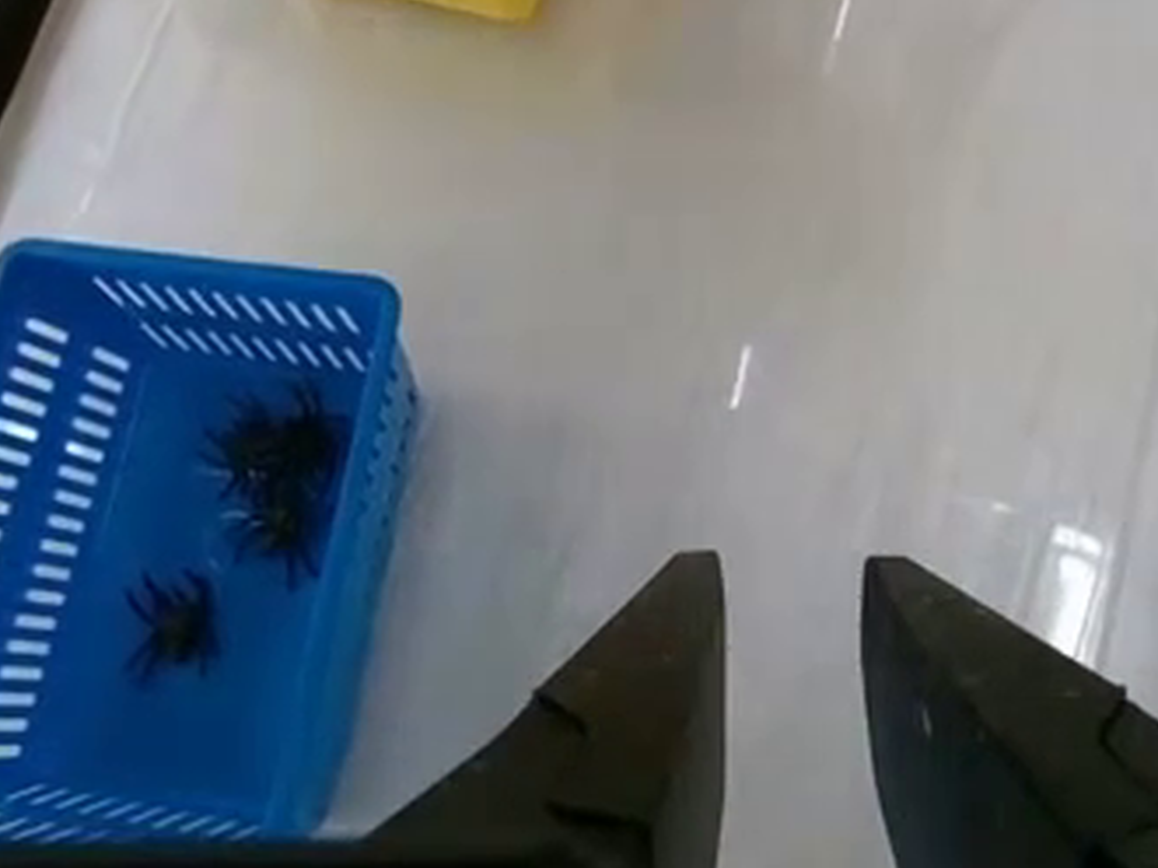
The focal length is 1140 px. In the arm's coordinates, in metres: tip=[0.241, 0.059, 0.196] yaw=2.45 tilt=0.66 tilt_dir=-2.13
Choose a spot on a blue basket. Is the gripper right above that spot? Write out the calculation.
Blue basket: pixel (120, 554)
Going straight down, the gripper lands at: (817, 707)
Error right in the picture: about -0.199 m
Error up in the picture: about 0.044 m
Picture right, in the arm's axes = (cos(yaw), sin(yaw)) = (cos(2.45), sin(2.45)) = (-0.770, 0.638)
Picture up, in the arm's axes = (-sin(yaw), cos(yaw)) = (-0.638, -0.770)
Move = error right * picture right + error up * picture up = -0.199 * (-0.770, 0.638) + 0.044 * (-0.638, -0.770) = (0.125, -0.161) m
Target = tip + move = (0.241, 0.059) + (0.125, -0.161) = (0.366, -0.102) m
Distance to move = sqrt(0.125^2 + (-0.161)^2) = 0.204 m
Lined up (within 0.02 m)? 0.204 >= 0.02, so no
